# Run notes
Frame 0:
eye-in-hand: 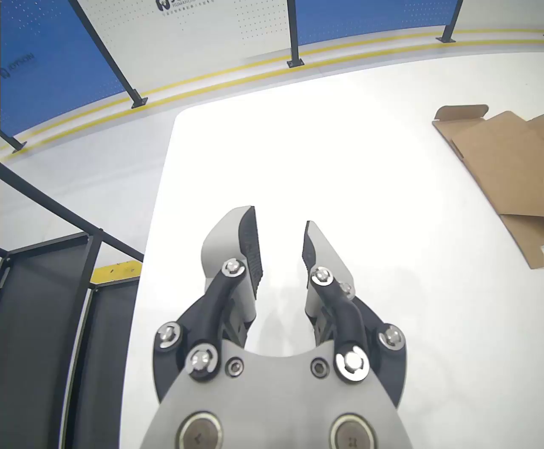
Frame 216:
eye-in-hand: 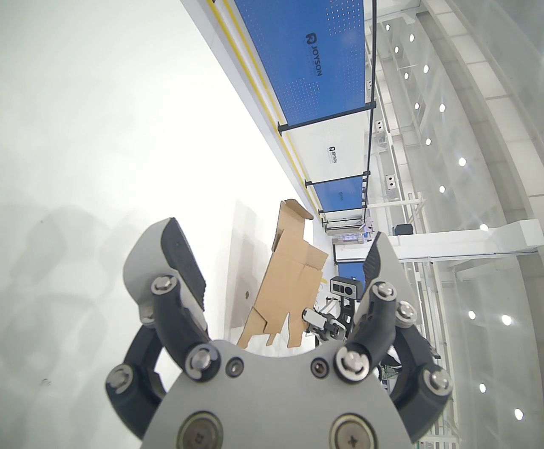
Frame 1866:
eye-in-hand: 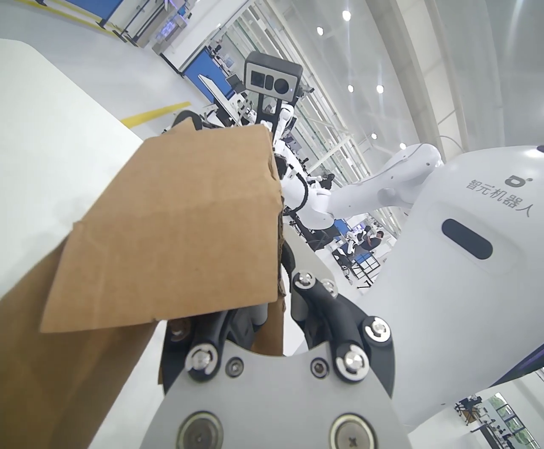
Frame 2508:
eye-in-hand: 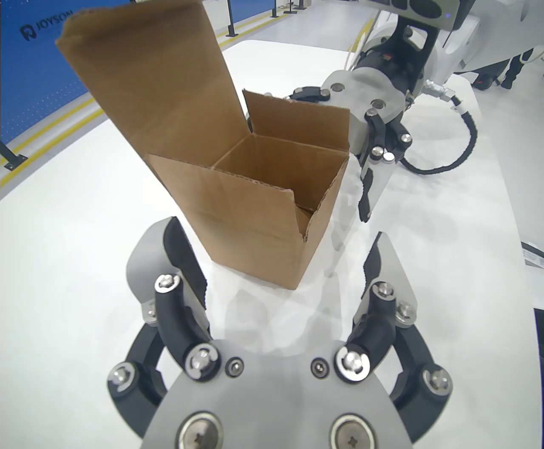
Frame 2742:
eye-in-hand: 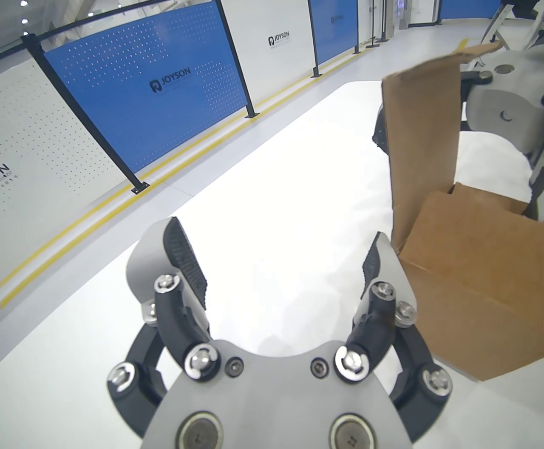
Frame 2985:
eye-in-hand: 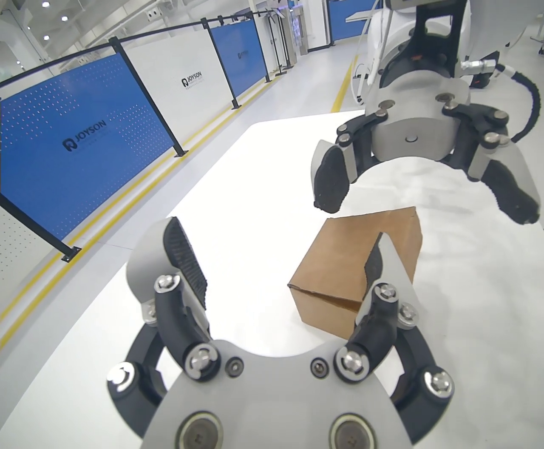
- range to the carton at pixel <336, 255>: 169 mm.
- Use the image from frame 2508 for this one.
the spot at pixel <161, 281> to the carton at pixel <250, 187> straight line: 53 mm.
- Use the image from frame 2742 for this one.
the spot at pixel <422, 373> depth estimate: 63 mm.
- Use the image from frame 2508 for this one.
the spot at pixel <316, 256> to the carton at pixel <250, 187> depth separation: 105 mm.
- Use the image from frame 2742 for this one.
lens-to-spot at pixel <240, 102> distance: 2157 mm.
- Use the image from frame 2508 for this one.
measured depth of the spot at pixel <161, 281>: 81 mm.
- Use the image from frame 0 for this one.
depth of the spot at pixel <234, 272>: 87 mm.
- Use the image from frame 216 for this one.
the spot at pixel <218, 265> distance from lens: 286 mm.
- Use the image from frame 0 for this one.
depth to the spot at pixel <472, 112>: 262 mm.
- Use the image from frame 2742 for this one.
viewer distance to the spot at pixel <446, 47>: 2588 mm.
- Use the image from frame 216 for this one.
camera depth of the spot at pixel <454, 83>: 4536 mm.
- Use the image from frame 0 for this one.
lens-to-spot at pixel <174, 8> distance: 1274 mm.
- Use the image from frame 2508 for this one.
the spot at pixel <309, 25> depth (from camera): 2934 mm.
